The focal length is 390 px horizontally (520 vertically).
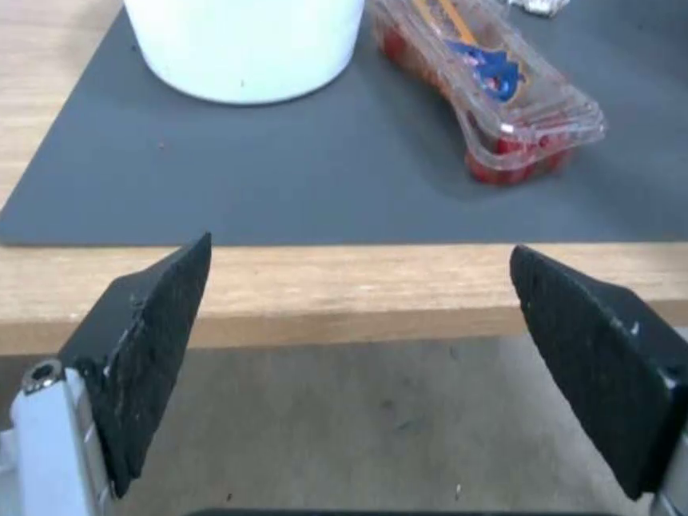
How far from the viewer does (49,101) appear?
10.55 inches

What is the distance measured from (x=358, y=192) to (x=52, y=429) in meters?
0.20

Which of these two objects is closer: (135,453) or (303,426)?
(135,453)

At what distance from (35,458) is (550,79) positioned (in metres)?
0.31

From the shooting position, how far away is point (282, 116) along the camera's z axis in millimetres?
281

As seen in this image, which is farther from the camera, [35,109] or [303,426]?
[303,426]

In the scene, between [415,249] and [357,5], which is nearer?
[415,249]

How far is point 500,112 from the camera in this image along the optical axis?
0.24 meters

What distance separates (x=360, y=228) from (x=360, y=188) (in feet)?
0.09

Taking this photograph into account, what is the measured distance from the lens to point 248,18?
0.24 m

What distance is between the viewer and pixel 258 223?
222 millimetres

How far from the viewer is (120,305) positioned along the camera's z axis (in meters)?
0.09

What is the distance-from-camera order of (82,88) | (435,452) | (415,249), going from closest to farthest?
(415,249), (82,88), (435,452)

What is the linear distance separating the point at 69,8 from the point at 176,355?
1.251 feet

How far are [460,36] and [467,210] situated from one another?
11.6 cm

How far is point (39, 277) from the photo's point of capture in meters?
0.19

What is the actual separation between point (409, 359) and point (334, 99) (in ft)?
2.66

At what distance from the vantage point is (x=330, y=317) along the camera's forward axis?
7.78 inches

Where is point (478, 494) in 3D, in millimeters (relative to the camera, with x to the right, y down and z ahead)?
(293, 390, 860)

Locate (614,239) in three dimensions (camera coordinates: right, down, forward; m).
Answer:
(0.165, -0.009, 0.243)

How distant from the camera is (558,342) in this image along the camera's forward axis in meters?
0.10

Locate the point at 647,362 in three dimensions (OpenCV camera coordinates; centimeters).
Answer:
(6.1, 1.6, 7.9)

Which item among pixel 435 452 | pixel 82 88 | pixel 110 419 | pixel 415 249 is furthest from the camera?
pixel 435 452
